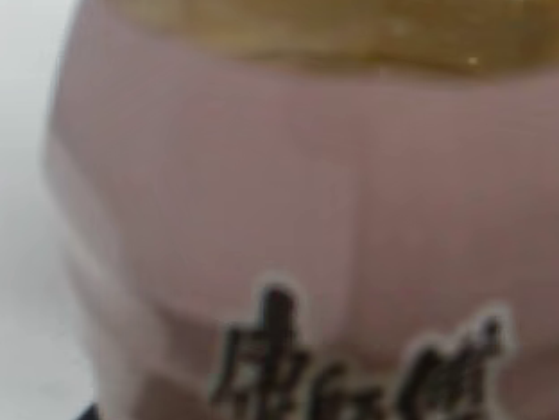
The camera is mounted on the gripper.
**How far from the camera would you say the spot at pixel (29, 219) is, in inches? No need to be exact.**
About 12 in.

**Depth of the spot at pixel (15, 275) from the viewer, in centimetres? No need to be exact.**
About 27 cm.

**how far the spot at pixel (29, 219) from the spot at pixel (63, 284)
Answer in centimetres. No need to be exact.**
About 4 cm.

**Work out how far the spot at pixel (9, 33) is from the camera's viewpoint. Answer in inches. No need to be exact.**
About 16 in.

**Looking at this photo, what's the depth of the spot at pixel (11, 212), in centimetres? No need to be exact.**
About 30 cm.

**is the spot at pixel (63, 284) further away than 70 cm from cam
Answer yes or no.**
No.

